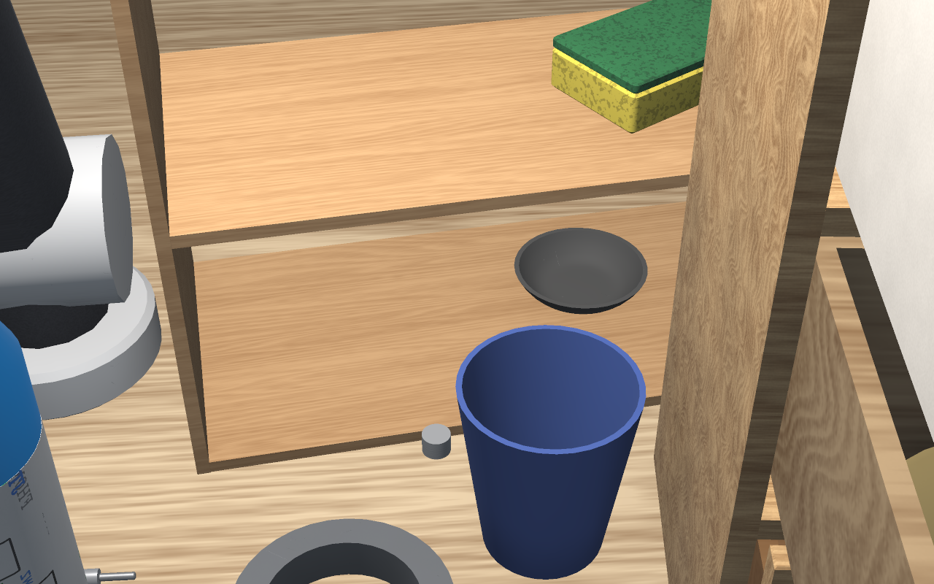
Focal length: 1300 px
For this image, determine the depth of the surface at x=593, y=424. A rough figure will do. 0.66 metres
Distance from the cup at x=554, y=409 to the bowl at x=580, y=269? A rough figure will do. 0.18 metres
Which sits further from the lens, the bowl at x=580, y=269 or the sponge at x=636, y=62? The bowl
